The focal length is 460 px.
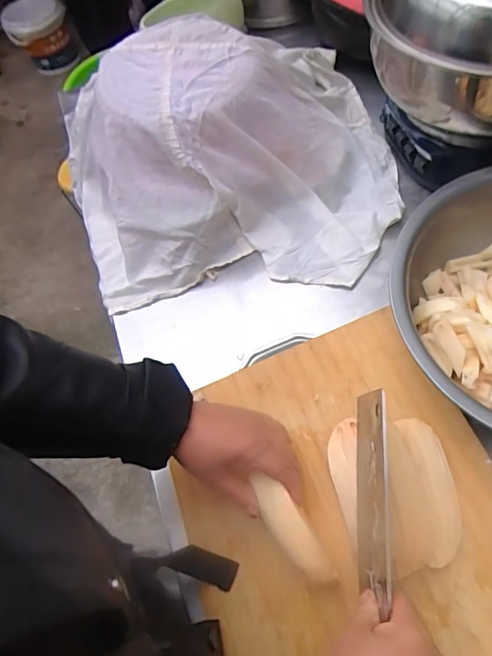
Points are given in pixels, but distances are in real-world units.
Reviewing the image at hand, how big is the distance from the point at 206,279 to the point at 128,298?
0.378ft

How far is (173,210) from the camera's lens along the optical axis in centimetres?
67.7

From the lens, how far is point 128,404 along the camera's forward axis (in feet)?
1.390

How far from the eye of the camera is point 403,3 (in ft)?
1.782

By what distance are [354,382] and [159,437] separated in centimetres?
23.3

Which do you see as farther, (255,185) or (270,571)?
(255,185)

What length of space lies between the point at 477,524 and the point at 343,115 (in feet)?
2.178

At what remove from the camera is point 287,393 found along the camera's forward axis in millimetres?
555

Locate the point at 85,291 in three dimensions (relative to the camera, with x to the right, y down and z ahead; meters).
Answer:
(-0.554, -0.142, 1.785)

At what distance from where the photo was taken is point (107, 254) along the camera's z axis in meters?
0.763

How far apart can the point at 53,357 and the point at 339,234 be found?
0.416m

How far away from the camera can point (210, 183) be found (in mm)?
651

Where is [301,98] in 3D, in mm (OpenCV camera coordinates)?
(91, -364, 709)

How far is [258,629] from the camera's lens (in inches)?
17.63

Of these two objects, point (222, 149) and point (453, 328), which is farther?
point (222, 149)

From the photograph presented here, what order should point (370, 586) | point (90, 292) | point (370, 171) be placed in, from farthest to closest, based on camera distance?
point (90, 292) → point (370, 171) → point (370, 586)

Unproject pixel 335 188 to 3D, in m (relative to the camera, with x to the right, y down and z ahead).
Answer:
(0.142, -0.220, 0.697)

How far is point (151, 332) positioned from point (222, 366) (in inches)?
4.58

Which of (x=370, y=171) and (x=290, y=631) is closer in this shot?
(x=290, y=631)

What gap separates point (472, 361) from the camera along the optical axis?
47.8cm

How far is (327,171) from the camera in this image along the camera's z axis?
2.286 feet

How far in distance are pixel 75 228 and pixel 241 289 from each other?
161.1 cm

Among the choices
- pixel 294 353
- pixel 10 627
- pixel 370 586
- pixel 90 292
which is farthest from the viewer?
pixel 90 292
